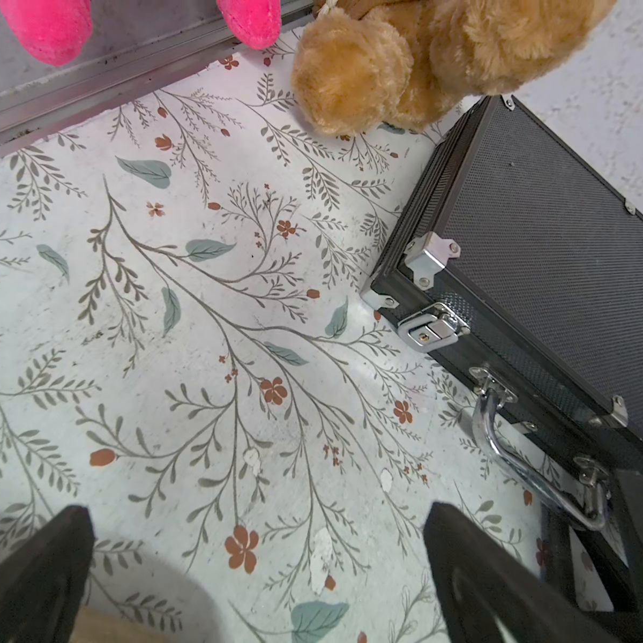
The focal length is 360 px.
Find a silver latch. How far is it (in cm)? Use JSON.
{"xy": [433, 327], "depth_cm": 21.6}
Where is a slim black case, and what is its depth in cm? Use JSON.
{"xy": [594, 313], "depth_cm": 22.7}
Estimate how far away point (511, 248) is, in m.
0.221
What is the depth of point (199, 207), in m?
0.223
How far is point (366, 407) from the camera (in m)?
0.216
